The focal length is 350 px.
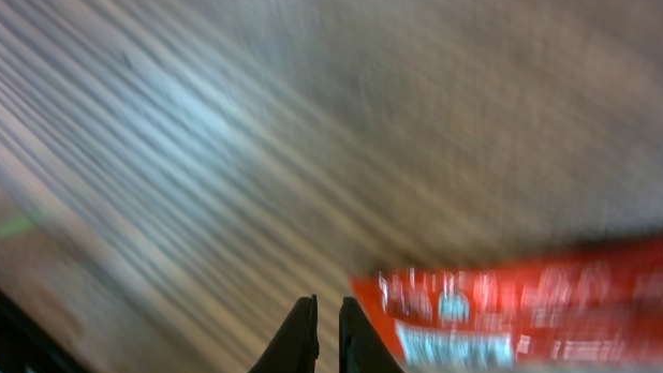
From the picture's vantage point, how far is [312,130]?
0.336 feet

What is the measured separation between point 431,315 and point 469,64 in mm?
74

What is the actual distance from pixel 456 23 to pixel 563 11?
0.069 ft

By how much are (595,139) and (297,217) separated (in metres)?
0.082

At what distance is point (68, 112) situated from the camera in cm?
14.0

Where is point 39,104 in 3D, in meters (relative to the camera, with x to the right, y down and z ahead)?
(-0.125, -0.035, 0.145)

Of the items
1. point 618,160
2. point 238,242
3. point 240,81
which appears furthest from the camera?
point 238,242

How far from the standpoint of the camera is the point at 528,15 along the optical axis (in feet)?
0.246

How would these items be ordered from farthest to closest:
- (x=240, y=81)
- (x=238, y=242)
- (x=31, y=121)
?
(x=31, y=121)
(x=238, y=242)
(x=240, y=81)

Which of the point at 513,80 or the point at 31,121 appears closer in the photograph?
the point at 513,80

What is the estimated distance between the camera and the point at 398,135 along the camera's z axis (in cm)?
9.4

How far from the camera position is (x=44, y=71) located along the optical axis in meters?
0.137

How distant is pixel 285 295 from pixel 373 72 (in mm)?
84

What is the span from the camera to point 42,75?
0.454 ft

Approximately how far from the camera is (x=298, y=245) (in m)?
0.118

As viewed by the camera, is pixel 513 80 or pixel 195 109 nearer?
pixel 513 80

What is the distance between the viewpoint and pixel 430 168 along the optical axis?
0.307 ft

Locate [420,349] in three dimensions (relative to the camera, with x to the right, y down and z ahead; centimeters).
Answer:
(2.9, 5.4, 11.4)

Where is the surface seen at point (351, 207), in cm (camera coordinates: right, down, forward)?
(0.6, 0.6, 10.6)

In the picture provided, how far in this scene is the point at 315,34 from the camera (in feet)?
0.305

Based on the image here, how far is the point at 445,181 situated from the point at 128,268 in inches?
5.79

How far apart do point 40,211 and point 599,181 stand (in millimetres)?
229
